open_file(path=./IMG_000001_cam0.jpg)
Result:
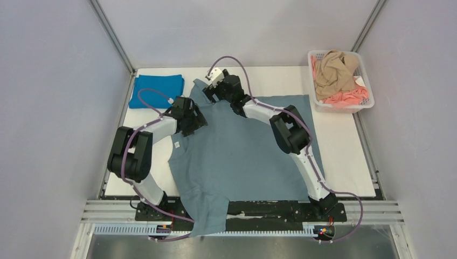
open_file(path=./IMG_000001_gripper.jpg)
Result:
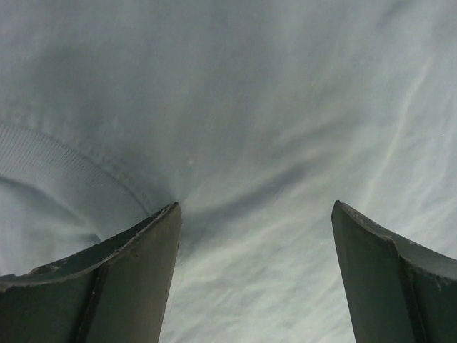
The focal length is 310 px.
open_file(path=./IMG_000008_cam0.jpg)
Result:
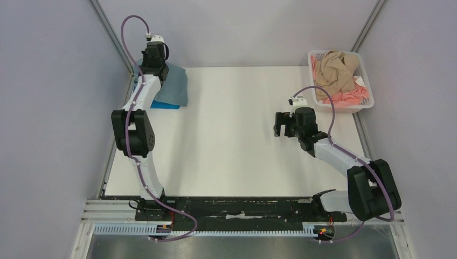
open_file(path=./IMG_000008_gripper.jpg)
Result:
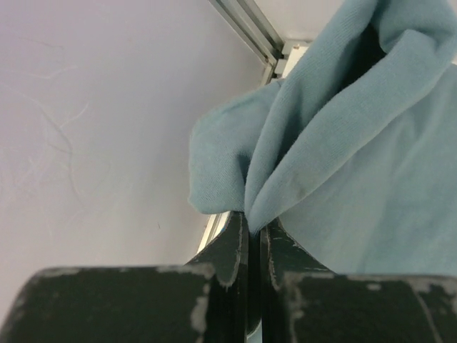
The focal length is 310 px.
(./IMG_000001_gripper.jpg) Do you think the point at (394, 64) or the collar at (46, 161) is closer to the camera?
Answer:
the collar at (46, 161)
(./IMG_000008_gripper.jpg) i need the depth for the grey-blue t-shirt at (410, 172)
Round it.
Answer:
10 inches
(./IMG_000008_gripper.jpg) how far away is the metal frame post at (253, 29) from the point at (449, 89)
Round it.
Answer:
10 inches
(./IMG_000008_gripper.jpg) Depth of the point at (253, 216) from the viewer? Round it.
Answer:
5 inches
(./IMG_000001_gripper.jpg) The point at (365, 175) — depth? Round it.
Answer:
7 inches
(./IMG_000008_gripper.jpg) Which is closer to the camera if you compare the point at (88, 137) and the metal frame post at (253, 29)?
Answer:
the point at (88, 137)
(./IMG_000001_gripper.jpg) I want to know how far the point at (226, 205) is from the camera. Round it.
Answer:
6 inches
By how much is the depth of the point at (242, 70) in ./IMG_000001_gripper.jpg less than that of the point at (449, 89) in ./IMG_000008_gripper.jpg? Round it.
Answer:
4 inches
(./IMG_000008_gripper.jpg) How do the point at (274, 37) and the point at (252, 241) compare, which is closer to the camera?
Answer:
the point at (252, 241)
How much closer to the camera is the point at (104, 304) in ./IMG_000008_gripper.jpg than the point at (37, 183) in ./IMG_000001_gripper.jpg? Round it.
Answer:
4 inches
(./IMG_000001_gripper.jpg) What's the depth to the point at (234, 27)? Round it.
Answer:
5 inches
